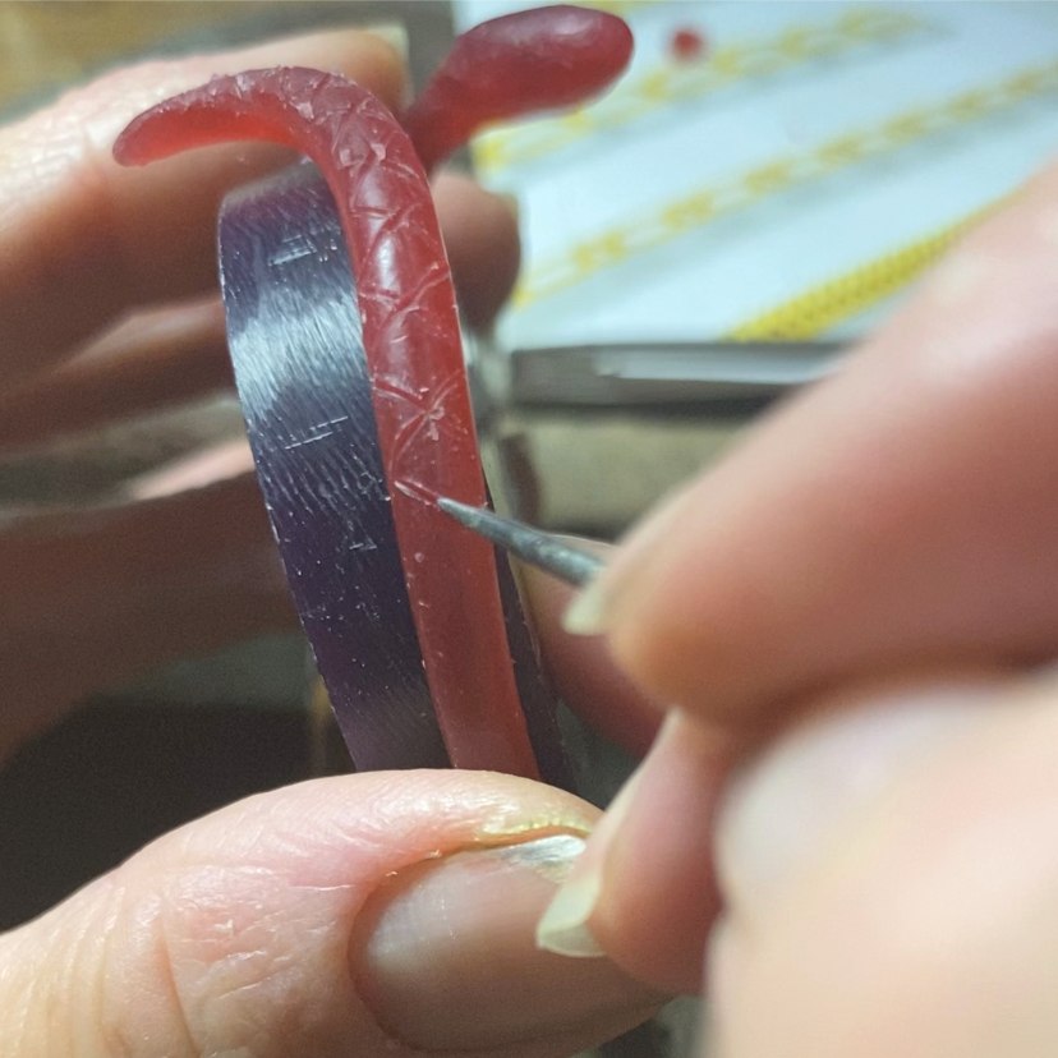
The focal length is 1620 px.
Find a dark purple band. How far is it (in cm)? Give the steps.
Location: (337, 477)
Endpoints: (245, 191), (429, 763)
Size in the image = √((429 - 245)² + (763 - 191)²) = 601 px
Physical size ≈ 2.9 cm
Depth = focal length · physical size / size in the image = 1620 · 2.9 / 601 = 7.8 cm
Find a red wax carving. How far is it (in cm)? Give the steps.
Location: (395, 371)
Endpoints: (288, 69), (528, 774)
Size in the image = √((528 - 288)² + (774 - 69)²) = 745 px
Physical size ≈ 3.4 cm
Depth = focal length · physical size / size in the image = 1620 · 3.4 / 745 = 7.4 cm
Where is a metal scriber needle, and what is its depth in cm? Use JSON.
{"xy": [527, 542], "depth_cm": 6.7}
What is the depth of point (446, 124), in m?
0.094
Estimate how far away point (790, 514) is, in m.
0.054
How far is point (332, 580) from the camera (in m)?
0.078
